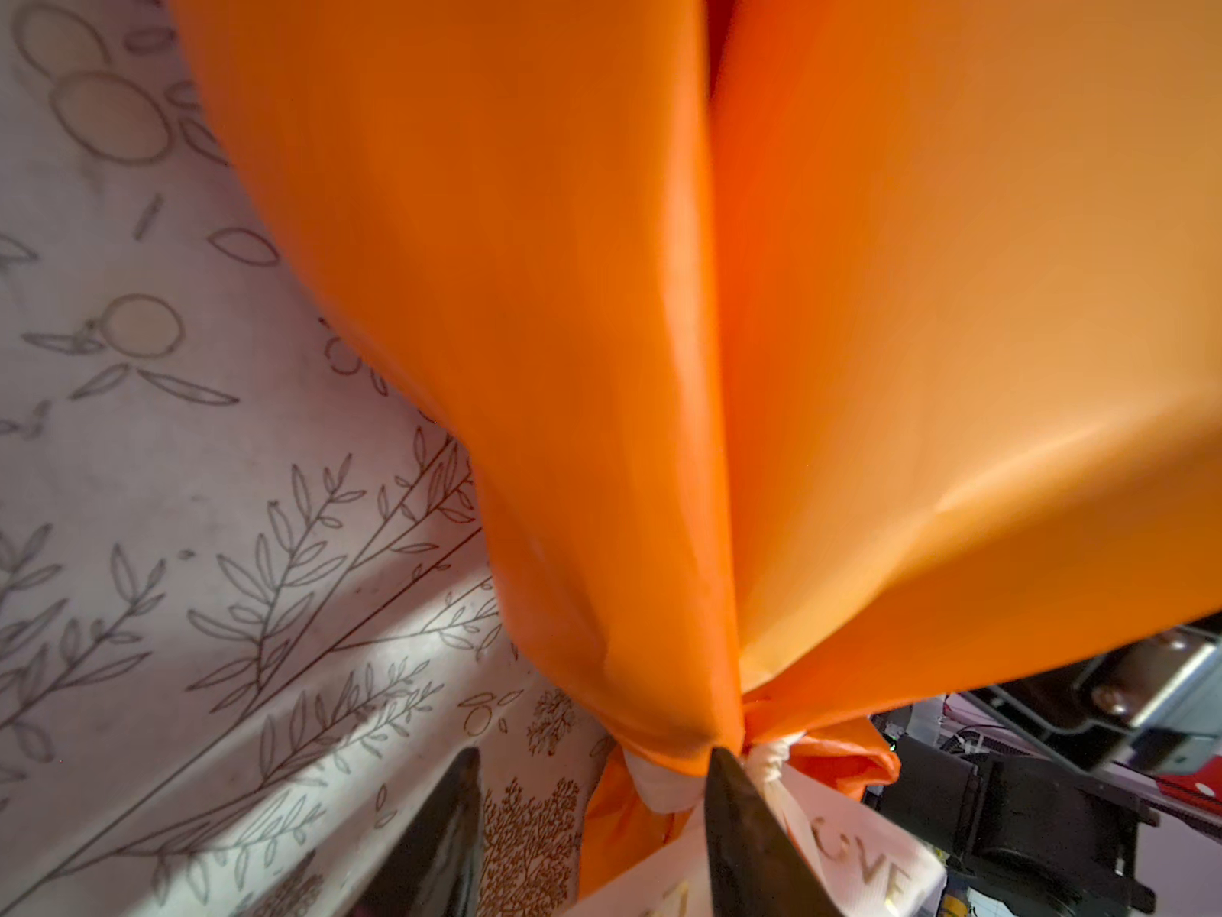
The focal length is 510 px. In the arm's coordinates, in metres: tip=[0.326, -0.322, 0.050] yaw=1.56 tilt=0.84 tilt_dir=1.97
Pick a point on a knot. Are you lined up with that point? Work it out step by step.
Knot: pixel (764, 762)
Where the gripper would land if lowered straight down: (472, 691)
Gap right in the image ≈ 0.028 m
Gap up in the image ≈ -0.002 m
Image right, in the arm's axes = (cos(yaw), sin(yaw)) = (cos(1.56), sin(1.56)) = (0.011, 1.000)
Image up, in the arm's axes = (-sin(yaw), cos(yaw)) = (-1.000, 0.011)
Move = gap right * image right + gap up * image up = 0.028 * (0.011, 1.000) + (-0.002) * (-1.000, 0.011) = (0.002, 0.028) m
Goal = tip + move = (0.326, -0.322) + (0.002, 0.028) = (0.328, -0.294) m
Distance to move = sqrt(0.002^2 + 0.028^2) = 0.028 m
Lined up (within 0.02 m)? 0.028 >= 0.02, so no
